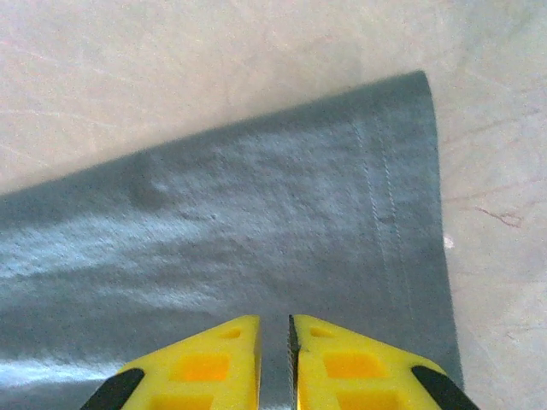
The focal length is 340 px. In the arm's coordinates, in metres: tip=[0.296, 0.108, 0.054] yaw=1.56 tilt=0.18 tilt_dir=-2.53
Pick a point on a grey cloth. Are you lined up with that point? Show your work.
Grey cloth: pixel (302, 209)
Spot straight below the gripper: (285, 261)
Offset right in the picture ~ 0.006 m
Offset up in the picture ~ 0.022 m
Picture right, in the arm's axes = (cos(yaw), sin(yaw)) = (cos(1.56), sin(1.56)) = (0.011, 1.000)
Picture up, in the arm's axes = (-sin(yaw), cos(yaw)) = (-1.000, 0.011)
Move = offset right * picture right + offset up * picture up = 0.006 * (0.011, 1.000) + 0.022 * (-1.000, 0.011) = (-0.022, 0.006) m
Goal = tip + move = (0.296, 0.108) + (-0.022, 0.006) = (0.274, 0.114) m
Length of the move = sqrt((-0.022)**2 + 0.006**2) = 0.023 m
Lined up (within 0.02 m)? 0.023 >= 0.02, so no
